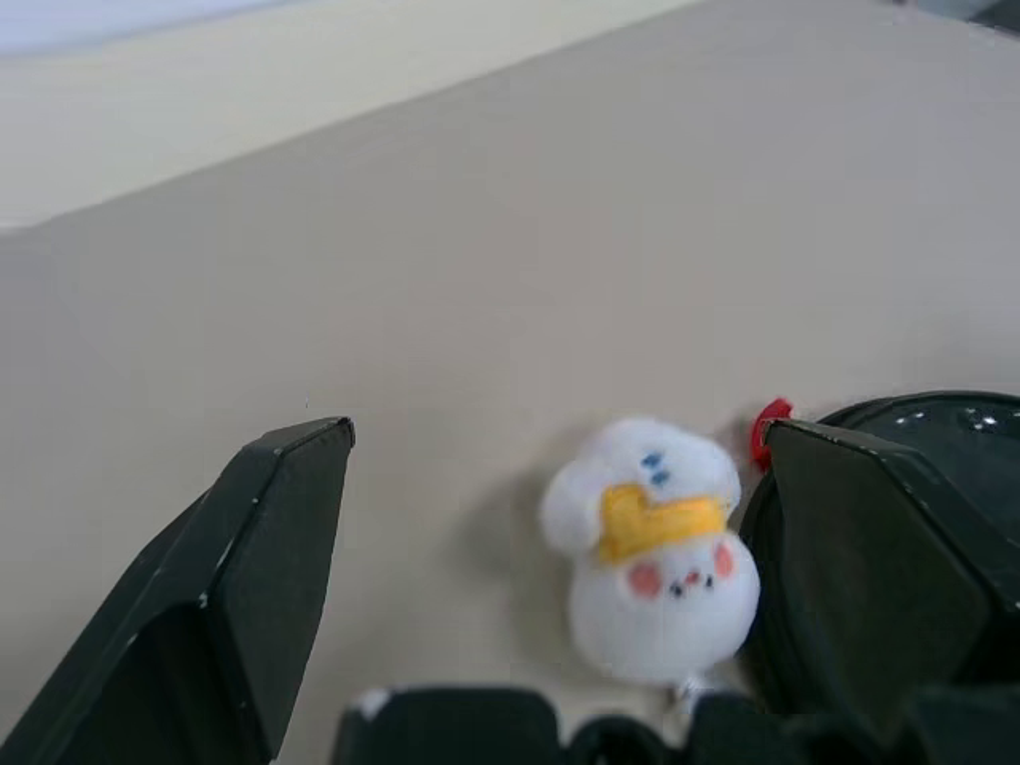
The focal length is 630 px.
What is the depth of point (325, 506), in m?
0.089
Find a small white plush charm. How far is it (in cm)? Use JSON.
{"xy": [657, 552], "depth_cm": 16.6}
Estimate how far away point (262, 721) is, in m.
0.066
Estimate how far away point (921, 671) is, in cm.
6.7
